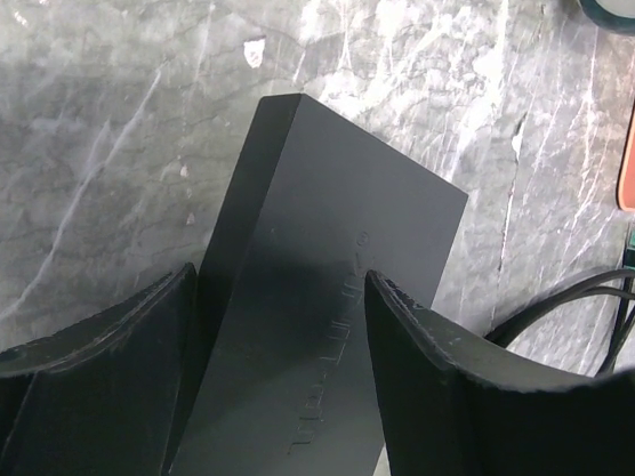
- Find the marbled worktop. Give the pixel, then the depth in millimetres.
- (104, 121), 126 mm
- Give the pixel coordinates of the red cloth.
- I can't find the red cloth in this picture.
